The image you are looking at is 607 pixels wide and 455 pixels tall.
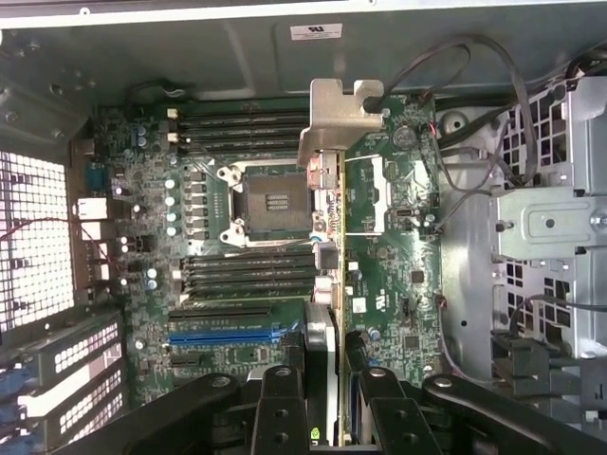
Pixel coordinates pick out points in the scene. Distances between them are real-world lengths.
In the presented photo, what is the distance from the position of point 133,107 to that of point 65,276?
6.02 inches

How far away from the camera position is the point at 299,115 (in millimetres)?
326

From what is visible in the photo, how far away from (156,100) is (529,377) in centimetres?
36.4

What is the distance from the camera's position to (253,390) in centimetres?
10.5

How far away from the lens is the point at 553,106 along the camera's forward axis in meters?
0.27

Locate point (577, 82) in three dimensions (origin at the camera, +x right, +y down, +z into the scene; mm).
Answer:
(189, -103, 254)

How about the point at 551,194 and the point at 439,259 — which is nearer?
the point at 551,194

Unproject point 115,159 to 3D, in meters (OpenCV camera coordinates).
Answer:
(-0.166, -0.064, 0.329)

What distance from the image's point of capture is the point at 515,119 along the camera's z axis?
317 millimetres

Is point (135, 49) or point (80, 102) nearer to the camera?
point (135, 49)

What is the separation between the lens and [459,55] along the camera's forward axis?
253 mm

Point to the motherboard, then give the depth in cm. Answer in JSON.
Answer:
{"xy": [399, 284], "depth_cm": 33.3}

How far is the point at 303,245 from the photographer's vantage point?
329 millimetres

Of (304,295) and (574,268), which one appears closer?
(574,268)

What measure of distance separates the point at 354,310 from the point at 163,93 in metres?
0.25

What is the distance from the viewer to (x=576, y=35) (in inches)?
8.96

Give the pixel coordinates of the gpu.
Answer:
(329, 238)

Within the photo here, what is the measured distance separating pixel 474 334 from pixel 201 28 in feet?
1.10

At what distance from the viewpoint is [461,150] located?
0.34 meters

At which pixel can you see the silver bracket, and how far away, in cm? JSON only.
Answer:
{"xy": [337, 119], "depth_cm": 12.4}
